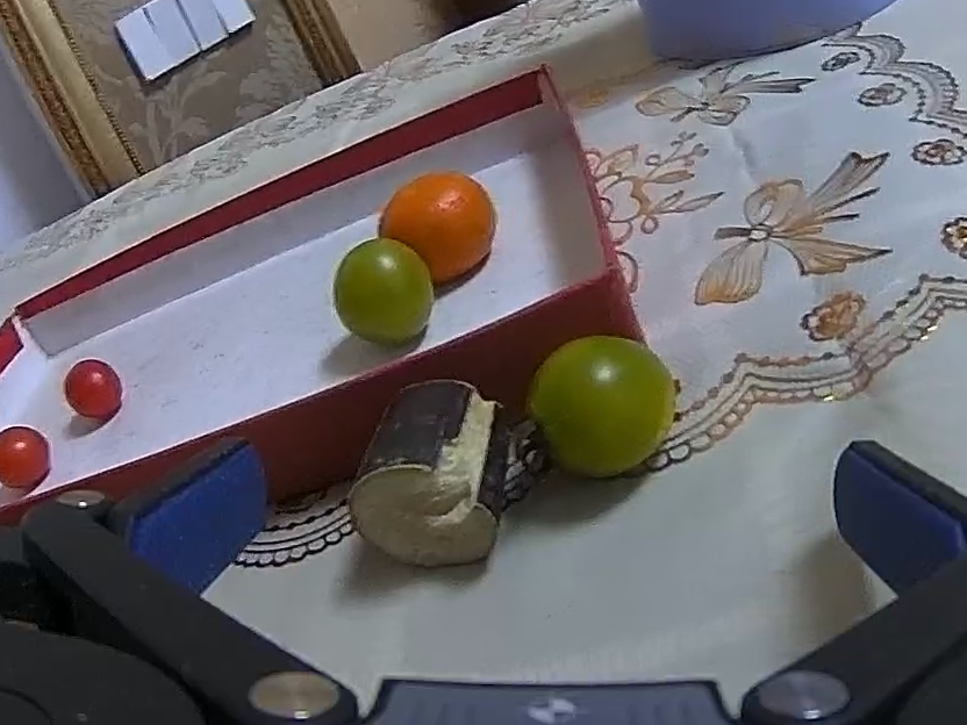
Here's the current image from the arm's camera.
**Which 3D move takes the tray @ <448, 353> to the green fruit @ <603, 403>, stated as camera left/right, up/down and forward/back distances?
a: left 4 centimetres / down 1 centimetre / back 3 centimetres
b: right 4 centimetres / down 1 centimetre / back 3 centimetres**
b

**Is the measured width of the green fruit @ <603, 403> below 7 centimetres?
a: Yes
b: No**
a

